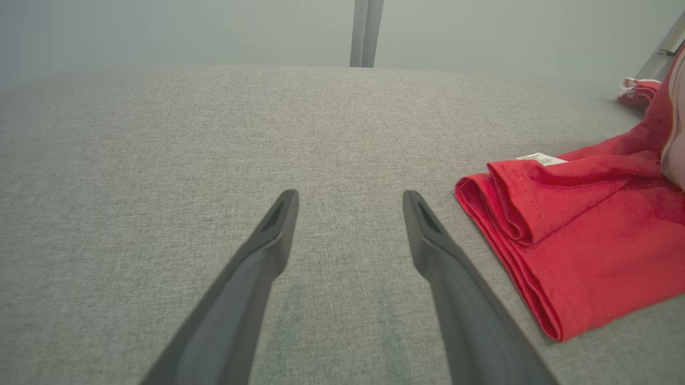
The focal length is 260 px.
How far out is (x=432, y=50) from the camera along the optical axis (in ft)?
2.280

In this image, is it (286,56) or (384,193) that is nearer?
(384,193)

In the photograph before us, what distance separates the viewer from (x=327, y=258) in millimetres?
150

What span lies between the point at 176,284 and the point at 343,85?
0.263 metres

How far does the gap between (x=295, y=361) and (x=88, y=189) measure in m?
0.173

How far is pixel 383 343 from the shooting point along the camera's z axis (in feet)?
0.406

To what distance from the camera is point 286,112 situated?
0.830 feet

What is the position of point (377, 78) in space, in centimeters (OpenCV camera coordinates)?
(4.4, -13.9, 33.9)

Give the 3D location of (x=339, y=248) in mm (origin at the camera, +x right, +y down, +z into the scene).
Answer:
(-2, 37, 154)

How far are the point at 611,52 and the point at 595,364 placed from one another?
3.769ft

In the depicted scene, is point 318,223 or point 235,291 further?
point 318,223

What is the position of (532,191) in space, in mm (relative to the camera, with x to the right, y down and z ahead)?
(124, 3, 170)

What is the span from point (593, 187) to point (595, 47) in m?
0.966

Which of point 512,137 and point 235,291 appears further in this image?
point 512,137

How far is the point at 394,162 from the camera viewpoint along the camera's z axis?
0.693 ft

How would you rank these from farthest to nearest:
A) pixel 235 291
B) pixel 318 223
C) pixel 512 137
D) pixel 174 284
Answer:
pixel 512 137
pixel 318 223
pixel 174 284
pixel 235 291

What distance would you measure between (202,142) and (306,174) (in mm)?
92

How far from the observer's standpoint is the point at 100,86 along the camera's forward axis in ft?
0.882

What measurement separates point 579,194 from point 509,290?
0.313ft

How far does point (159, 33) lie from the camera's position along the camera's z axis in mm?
550

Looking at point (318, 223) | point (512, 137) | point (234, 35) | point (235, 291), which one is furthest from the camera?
point (234, 35)

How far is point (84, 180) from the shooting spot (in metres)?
0.171

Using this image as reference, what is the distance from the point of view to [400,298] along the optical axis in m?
0.138
